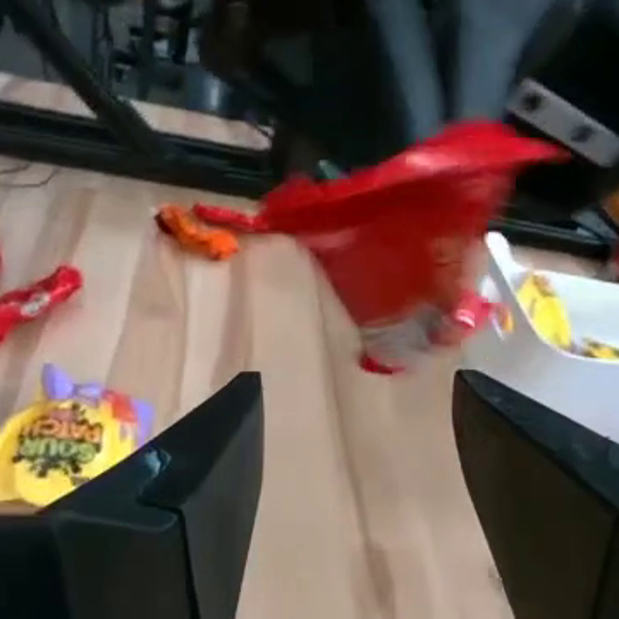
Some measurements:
To center the red packet near [413, 232] on the tool axis, the gripper moves 0.004 meters right and 0.035 meters up.
The camera sees the red packet near [413, 232] at a depth of 0.088 meters.
